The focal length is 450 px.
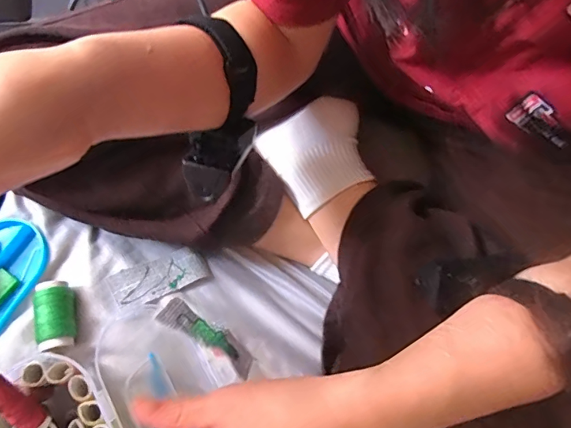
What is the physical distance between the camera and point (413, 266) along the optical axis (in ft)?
1.100

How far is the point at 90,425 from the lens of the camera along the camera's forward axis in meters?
0.300

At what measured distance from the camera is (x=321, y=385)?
0.747ft

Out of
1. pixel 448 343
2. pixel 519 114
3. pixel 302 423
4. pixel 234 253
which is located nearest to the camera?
pixel 302 423

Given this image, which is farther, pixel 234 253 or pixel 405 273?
pixel 234 253

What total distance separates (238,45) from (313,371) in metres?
0.258

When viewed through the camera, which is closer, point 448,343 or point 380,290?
point 448,343

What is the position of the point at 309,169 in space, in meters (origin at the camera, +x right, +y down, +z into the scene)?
(0.020, -0.039, 0.387)

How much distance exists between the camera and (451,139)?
40.2 cm

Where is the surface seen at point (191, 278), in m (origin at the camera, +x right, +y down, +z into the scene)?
(-0.084, 0.057, 0.388)

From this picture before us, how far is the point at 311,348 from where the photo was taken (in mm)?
380

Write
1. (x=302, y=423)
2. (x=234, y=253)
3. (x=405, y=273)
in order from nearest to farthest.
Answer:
(x=302, y=423) → (x=405, y=273) → (x=234, y=253)

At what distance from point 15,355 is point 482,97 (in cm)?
39.9

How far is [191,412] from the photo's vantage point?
0.754 ft

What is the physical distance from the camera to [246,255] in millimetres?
415

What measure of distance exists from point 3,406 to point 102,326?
98 millimetres

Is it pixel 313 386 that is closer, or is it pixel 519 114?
pixel 313 386

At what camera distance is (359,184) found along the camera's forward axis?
38.2 centimetres

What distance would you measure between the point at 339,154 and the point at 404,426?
22.4 centimetres

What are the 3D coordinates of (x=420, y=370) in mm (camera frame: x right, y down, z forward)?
(67, 79, 234)

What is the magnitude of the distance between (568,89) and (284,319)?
0.862 feet

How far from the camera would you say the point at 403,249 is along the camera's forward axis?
0.341 meters

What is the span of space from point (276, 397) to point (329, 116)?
0.248 meters
